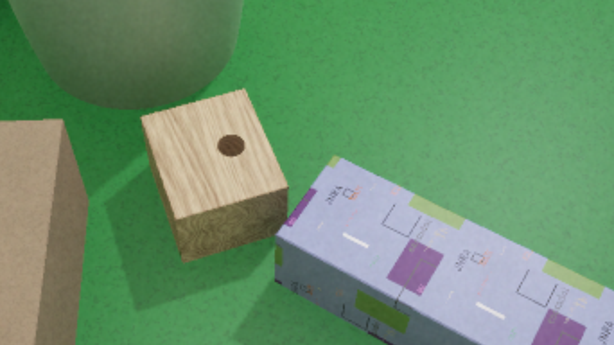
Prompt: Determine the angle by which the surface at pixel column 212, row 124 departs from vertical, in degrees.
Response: 90

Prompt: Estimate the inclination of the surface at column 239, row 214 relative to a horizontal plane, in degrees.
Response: 90

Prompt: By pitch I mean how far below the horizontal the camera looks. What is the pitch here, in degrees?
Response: 54

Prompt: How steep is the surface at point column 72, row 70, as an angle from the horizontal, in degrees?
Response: 83

